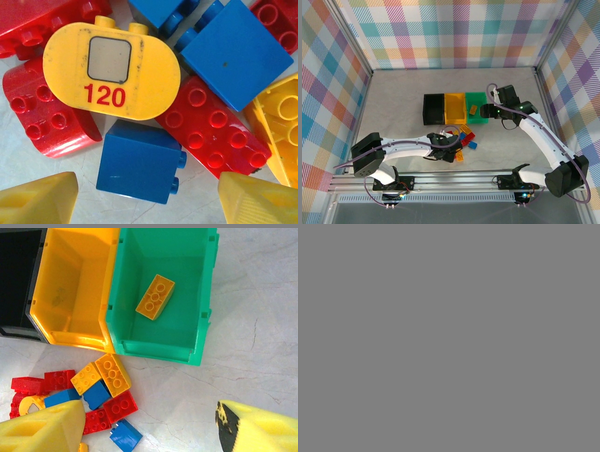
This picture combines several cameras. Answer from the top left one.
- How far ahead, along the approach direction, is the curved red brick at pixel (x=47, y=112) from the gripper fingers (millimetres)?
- approx. 21 mm
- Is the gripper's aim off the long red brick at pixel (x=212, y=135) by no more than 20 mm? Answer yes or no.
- no
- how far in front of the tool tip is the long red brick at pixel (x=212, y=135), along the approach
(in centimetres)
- approx. 1.4 cm
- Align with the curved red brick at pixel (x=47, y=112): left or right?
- left
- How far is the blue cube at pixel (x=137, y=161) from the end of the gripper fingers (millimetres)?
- approx. 12 mm
